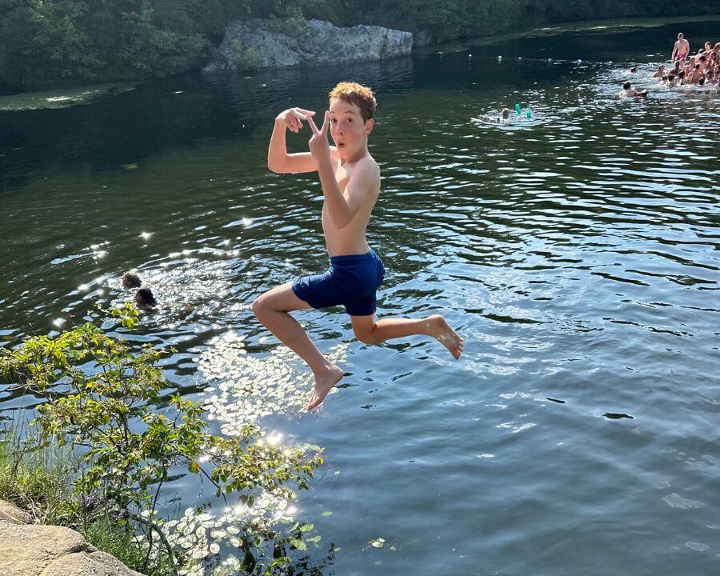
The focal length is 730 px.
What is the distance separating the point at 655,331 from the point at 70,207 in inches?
594

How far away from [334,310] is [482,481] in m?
4.92

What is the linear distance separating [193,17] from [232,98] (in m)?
17.7

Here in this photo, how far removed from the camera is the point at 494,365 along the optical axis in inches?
363

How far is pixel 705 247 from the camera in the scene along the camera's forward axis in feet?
41.1

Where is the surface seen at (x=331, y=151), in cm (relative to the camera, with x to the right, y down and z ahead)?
(-26, -125, 671)

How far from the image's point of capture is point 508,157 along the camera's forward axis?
2047 cm

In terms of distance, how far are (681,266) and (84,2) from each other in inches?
1815

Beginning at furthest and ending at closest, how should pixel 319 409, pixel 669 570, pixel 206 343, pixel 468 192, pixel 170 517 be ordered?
pixel 468 192 → pixel 206 343 → pixel 319 409 → pixel 170 517 → pixel 669 570

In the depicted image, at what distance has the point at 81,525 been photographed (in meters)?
5.87

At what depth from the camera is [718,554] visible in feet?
19.4

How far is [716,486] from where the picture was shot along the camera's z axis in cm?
672

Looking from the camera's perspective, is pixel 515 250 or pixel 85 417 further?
pixel 515 250

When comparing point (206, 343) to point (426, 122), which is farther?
point (426, 122)

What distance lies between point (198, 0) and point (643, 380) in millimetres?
50693

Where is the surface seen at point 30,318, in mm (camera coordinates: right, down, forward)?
(-5380, 489, 11930)

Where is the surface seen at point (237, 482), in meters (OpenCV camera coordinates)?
(-0.94, 1.49, 5.59)

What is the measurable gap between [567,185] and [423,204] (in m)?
3.55

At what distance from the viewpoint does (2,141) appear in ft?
98.6

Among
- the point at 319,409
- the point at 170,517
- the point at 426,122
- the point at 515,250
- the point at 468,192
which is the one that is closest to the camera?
the point at 170,517

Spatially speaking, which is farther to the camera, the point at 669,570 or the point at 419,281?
the point at 419,281

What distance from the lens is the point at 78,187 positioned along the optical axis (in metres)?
21.3

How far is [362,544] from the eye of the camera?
632 centimetres
